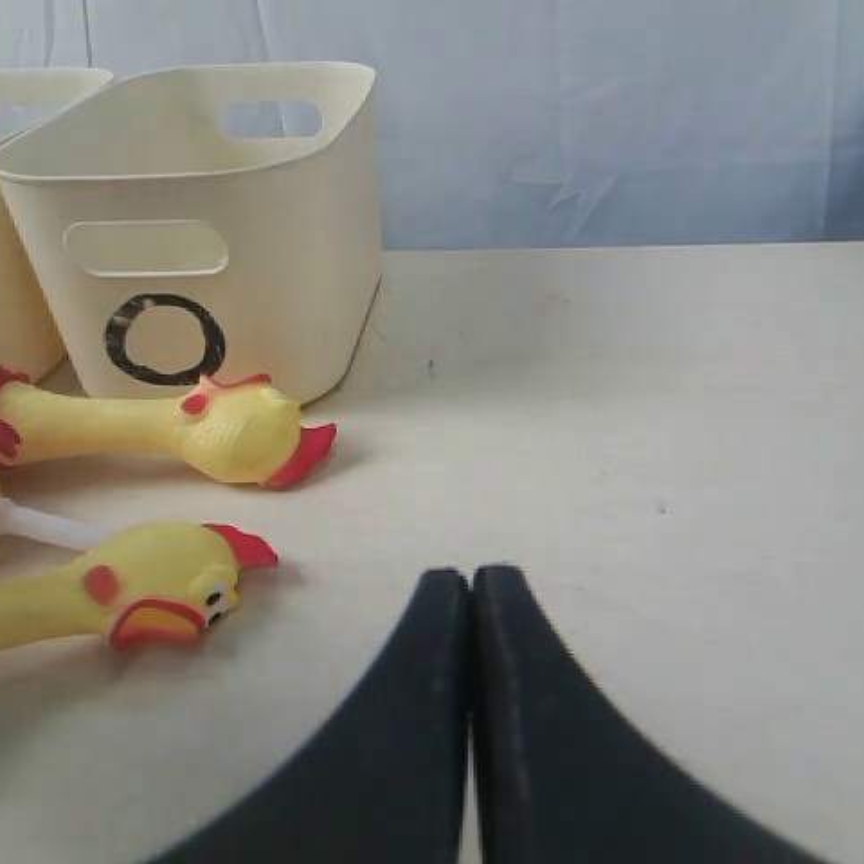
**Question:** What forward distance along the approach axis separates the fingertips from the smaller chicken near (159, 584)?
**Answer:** Roughly 7.6 inches

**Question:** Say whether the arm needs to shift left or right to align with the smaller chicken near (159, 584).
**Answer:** Left

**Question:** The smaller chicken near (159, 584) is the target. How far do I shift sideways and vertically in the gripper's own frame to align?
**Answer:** Left by 4.6 inches, down by 4.5 inches

